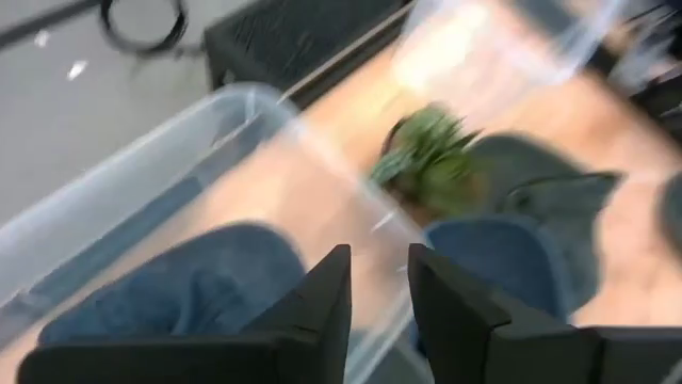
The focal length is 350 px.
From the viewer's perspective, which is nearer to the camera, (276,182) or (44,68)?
(276,182)

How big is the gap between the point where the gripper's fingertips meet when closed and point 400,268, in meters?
0.278

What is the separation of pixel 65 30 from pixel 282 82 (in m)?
1.129

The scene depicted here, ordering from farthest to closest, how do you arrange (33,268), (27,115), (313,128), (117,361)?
(27,115) > (313,128) > (33,268) > (117,361)

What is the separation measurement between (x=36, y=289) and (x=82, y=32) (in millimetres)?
1430

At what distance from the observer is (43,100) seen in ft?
3.846

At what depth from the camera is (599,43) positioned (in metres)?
0.613

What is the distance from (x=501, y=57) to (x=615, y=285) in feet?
1.124

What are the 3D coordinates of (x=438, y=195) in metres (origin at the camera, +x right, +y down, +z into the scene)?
(0.091, 0.000, 0.334)

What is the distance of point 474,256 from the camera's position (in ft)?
1.194

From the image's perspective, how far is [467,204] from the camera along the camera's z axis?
34.0 centimetres

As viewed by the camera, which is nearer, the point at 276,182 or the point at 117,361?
the point at 117,361

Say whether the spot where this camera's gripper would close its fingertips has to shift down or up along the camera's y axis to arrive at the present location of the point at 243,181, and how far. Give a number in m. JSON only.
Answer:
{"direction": "up", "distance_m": 0.034}

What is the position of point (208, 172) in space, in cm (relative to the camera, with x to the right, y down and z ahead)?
(-14.0, -2.4, 35.5)

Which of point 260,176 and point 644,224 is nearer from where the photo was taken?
point 260,176

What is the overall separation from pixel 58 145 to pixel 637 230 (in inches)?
60.08

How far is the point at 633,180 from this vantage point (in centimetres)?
52.8

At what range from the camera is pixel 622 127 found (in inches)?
22.24

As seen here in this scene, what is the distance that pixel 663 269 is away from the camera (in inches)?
18.85

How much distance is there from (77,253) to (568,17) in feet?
2.526

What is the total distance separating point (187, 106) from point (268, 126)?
106.6cm

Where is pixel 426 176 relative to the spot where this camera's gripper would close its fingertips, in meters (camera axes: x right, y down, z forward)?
(0.068, -0.037, 0.216)

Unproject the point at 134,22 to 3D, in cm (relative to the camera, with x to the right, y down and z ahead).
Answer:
(-80.9, -66.8, 132.3)

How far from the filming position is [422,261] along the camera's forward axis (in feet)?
0.292

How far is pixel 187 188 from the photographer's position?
344 mm

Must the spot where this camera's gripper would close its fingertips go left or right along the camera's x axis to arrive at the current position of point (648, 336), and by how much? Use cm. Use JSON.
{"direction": "right", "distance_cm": 2.0}

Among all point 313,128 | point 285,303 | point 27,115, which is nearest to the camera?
point 285,303
